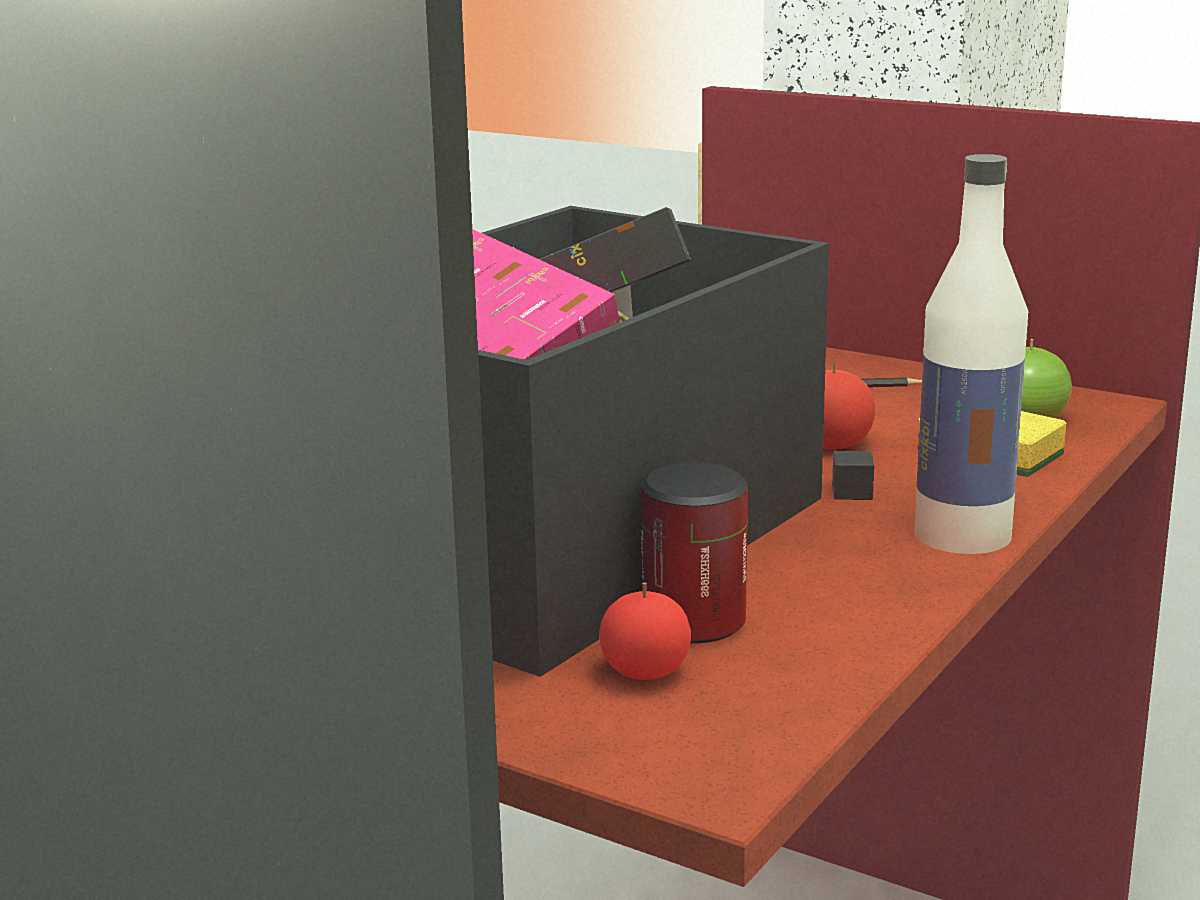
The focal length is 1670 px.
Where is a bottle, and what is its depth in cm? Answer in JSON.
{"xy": [972, 380], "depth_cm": 125.1}
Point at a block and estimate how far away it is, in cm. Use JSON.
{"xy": [853, 475], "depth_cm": 139.8}
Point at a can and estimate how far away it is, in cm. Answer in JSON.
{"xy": [697, 544], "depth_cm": 113.7}
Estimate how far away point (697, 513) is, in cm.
112.9
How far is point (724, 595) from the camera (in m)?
1.157
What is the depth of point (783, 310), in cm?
129.5
